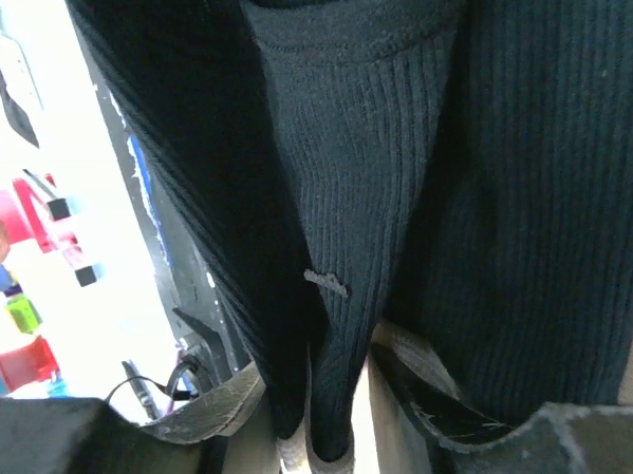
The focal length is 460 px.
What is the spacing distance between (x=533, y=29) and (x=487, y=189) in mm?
29

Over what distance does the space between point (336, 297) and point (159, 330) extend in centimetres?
39.1

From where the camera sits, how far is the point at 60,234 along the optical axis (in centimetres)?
78.7

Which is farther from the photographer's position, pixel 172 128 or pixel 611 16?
pixel 172 128

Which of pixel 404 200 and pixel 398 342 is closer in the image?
pixel 404 200

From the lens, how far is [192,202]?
0.106 meters

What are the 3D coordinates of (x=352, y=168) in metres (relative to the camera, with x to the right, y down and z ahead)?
(0.007, -0.014, 0.094)

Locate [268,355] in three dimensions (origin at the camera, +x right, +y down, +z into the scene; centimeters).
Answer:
(-1.2, 3.0, 11.6)

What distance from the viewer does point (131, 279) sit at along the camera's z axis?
1.570 feet

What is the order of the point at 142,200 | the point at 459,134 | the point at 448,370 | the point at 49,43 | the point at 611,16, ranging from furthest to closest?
the point at 49,43 → the point at 142,200 → the point at 448,370 → the point at 459,134 → the point at 611,16

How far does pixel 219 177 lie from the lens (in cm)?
11.0

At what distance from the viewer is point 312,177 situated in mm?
102

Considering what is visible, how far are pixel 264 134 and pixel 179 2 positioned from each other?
0.034m

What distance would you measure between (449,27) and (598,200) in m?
0.037

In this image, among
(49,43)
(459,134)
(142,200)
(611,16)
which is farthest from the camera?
(49,43)

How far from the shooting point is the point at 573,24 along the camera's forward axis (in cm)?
6.7

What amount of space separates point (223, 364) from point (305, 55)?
25.2 cm

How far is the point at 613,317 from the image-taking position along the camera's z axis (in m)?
0.080

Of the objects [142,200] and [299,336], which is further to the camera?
[142,200]

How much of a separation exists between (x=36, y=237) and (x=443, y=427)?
1.029 metres

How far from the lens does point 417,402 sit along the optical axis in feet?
0.293

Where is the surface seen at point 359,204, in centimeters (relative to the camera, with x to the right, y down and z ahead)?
(0.9, -0.7, 9.6)

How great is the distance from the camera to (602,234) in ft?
0.246
